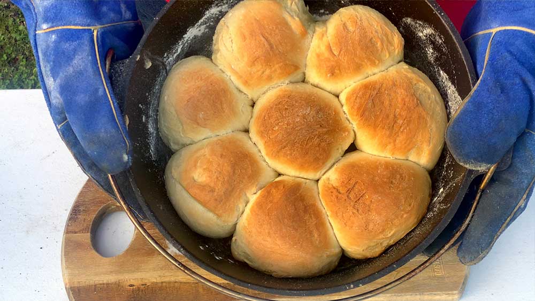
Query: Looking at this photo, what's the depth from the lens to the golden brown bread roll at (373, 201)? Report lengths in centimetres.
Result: about 44.7 centimetres
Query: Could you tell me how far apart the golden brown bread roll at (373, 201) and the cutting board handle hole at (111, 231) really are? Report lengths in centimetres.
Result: about 28.2 centimetres
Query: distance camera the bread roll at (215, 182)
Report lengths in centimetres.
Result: about 45.5 centimetres
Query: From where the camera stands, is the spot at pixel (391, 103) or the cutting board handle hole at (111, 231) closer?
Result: the spot at pixel (391, 103)
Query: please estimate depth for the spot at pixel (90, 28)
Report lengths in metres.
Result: about 0.453 metres
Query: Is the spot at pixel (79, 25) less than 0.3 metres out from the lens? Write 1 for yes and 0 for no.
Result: 0
